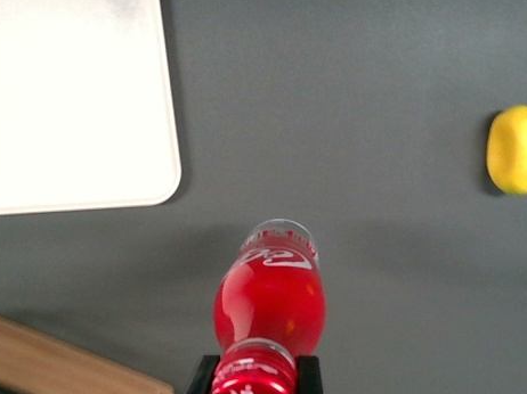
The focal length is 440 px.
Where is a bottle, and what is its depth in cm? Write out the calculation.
Pixel: (270, 301)
Edges: (216, 333), (320, 337)
Size in the image = sqrt((320 - 216)^2 + (337 - 333)^2) = 104 px
Actual size: about 4.4 cm
Depth = focal length * actual size / size in the image = 440 * 4.4 / 104 = 18.6 cm
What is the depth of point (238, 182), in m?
0.438
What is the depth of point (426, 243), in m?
0.457
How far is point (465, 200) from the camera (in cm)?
44.4
